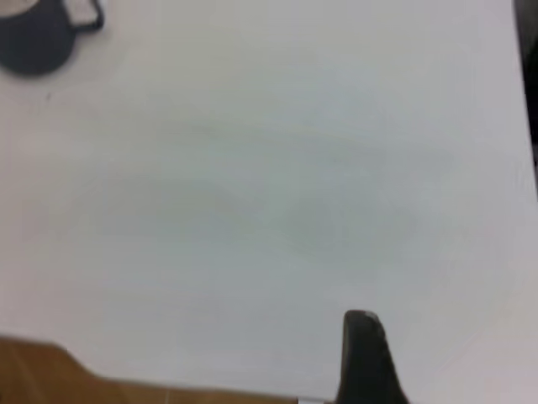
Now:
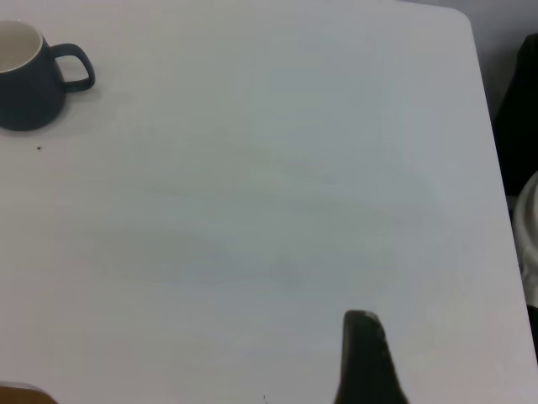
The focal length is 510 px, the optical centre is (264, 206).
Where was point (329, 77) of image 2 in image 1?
[352, 19]
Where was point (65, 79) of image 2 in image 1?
[74, 19]
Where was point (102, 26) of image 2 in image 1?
out of view
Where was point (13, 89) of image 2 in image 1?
[19, 33]
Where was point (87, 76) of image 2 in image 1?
[96, 15]
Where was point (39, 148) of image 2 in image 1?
[47, 96]
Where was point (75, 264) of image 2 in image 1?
[88, 216]
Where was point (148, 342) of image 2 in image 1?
[162, 295]
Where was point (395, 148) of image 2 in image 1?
[420, 98]
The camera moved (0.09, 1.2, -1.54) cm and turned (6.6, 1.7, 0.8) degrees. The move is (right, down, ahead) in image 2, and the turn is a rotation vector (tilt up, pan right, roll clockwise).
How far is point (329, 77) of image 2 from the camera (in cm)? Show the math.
Match in image 1: (352, 19)
Lens distortion: small
Without the rotation = (352, 19) rotated by (-6.6, -1.7, -0.8) degrees = (332, 83)
Disparity in y = 83 - 77 = 6 px, too small to triangulate
Depth: about 63.6 cm
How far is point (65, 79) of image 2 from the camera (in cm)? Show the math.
Match in image 1: (74, 19)
Lens distortion: small
Without the rotation = (74, 19) rotated by (-6.6, -1.7, -0.8) degrees = (61, 84)
Disparity in y = 84 - 79 = 5 px, too small to triangulate
Depth: about 60.0 cm
